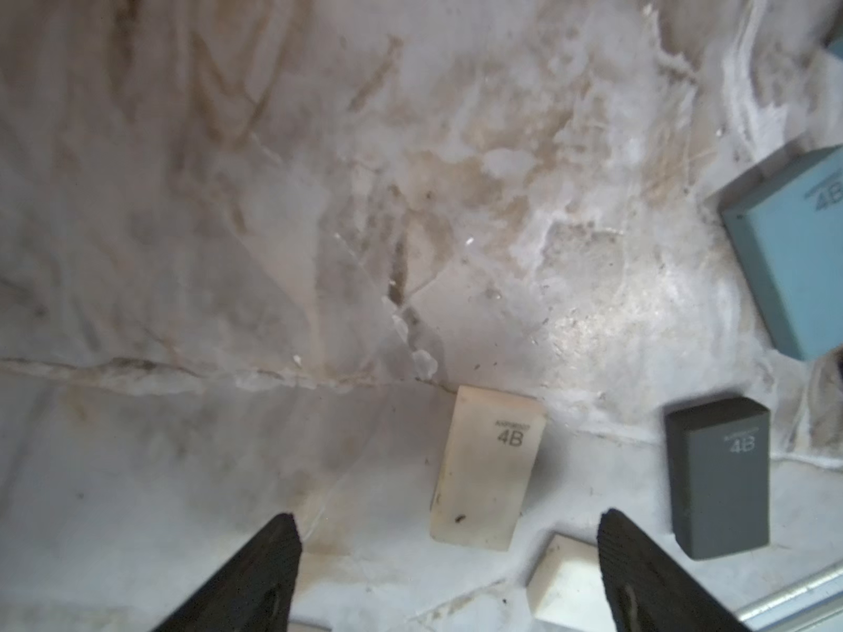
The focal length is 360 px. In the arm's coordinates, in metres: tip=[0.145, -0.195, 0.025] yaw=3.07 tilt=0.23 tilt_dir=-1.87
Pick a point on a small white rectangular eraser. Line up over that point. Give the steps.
Small white rectangular eraser: at (489, 465)
Spot straight below the gripper: (448, 502)
Error right in the image ~ 0.012 m
Error up in the image ~ 0.011 m
Image right, in the arm's axes = (cos(yaw), sin(yaw)) = (cos(3.07), sin(3.07)) = (-0.997, 0.072)
Image up, in the arm's axes = (-sin(yaw), cos(yaw)) = (-0.072, -0.997)
Move = error right * image right + error up * image up = 0.012 * (-0.997, 0.072) + 0.011 * (-0.072, -0.997) = (-0.013, -0.010) m
New position = tip + move = (0.145, -0.195) + (-0.013, -0.010) = (0.132, -0.205) m
Length of the move = sqrt((-0.013)**2 + (-0.010)**2) = 0.016 m
Lined up already (within 0.02 m)? 0.016 < 0.02, so yes
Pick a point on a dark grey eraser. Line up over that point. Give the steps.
Dark grey eraser: at (717, 482)
Spot straight below the gripper: (448, 502)
Error right in the image ~ 0.076 m
Error up in the image ~ 0.007 m
Image right, in the arm's axes = (cos(yaw), sin(yaw)) = (cos(3.07), sin(3.07)) = (-0.997, 0.072)
Image up, in the arm's axes = (-sin(yaw), cos(yaw)) = (-0.072, -0.997)
Move = error right * image right + error up * image up = 0.076 * (-0.997, 0.072) + 0.007 * (-0.072, -0.997) = (-0.076, -0.002) m
New position = tip + move = (0.145, -0.195) + (-0.076, -0.002) = (0.069, -0.197) m
Length of the move = sqrt((-0.076)**2 + (-0.002)**2) = 0.076 m
Lined up already (within 0.02 m)? 0.076 >= 0.02, so no
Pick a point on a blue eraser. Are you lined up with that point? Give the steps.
Blue eraser: at (809, 251)
Spot straight below the gripper: (448, 502)
Error right in the image ~ 0.087 m
Error up in the image ~ 0.067 m
Image right, in the arm's axes = (cos(yaw), sin(yaw)) = (cos(3.07), sin(3.07)) = (-0.997, 0.072)
Image up, in the arm's axes = (-sin(yaw), cos(yaw)) = (-0.072, -0.997)
Move = error right * image right + error up * image up = 0.087 * (-0.997, 0.072) + 0.067 * (-0.072, -0.997) = (-0.092, -0.061) m
New position = tip + move = (0.145, -0.195) + (-0.092, -0.061) = (0.053, -0.256) m
Length of the move = sqrt((-0.092)**2 + (-0.061)**2) = 0.110 m
Lined up (within 0.02 m)? 0.110 >= 0.02, so no
